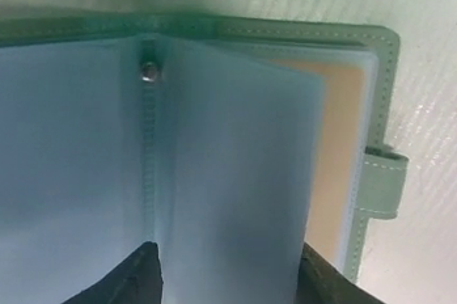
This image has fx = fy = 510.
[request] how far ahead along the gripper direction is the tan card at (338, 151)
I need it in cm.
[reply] 3.0 centimetres
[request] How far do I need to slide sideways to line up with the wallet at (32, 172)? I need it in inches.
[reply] left by 1.9 inches
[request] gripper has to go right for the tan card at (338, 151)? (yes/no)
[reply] yes
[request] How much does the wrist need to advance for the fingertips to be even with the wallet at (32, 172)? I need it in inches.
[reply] 0.2 inches
